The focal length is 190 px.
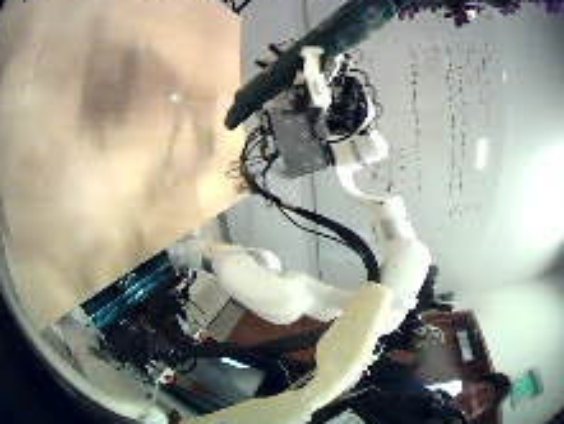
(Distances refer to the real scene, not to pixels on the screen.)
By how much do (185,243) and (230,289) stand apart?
25.8 cm

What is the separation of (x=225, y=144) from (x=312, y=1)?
102.0cm

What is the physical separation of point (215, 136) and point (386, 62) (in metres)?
0.894

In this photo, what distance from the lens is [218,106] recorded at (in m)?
0.598

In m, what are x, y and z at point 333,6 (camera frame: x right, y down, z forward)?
(0.237, -1.131, 0.648)

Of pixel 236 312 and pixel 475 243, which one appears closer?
pixel 475 243

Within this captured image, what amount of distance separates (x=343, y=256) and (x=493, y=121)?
1244mm

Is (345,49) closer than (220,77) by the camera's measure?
Yes

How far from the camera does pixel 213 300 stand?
1.731 m

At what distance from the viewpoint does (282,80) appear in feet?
0.596

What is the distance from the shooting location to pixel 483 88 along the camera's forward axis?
49.1 cm

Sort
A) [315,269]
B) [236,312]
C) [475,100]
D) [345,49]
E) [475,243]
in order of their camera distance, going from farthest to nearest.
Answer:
1. [236,312]
2. [315,269]
3. [475,243]
4. [475,100]
5. [345,49]

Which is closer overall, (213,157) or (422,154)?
(213,157)

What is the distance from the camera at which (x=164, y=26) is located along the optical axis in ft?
1.040

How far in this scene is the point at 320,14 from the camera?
70.1 centimetres

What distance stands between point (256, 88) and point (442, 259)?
1.390 metres

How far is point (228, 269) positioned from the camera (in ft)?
1.343

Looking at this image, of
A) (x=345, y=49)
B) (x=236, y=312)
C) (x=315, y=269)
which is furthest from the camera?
(x=236, y=312)

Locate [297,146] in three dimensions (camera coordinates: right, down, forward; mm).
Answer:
(14, -63, 182)

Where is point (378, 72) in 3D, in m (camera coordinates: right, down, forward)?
(0.479, -0.682, 0.716)

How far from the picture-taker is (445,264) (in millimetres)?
1003

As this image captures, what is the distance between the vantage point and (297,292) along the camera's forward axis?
14.93 inches

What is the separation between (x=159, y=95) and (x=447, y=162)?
1.238 m
